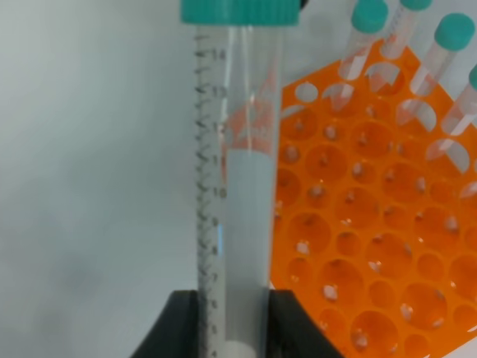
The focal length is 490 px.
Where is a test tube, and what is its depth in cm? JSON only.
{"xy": [370, 14], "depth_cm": 31.0}
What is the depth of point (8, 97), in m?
0.422
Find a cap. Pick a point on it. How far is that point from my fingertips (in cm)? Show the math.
Where the fingertips would meet: pixel (231, 327), depth: about 12.0 cm
Cap: pixel (456, 30), depth: about 30.4 cm
Ahead = object depth - fingertip depth = 30.4 - 12.0 = 18.4 cm
Right of the fingertips: about 14.4 cm
Down from the fingertips: about -13.4 cm
Distance = sqrt(ahead^2 + right^2 + down^2) = sqrt(18.4^2 + 14.4^2 + (-13.4)^2) = 26.9 cm
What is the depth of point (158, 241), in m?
0.381
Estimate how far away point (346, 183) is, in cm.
35.1
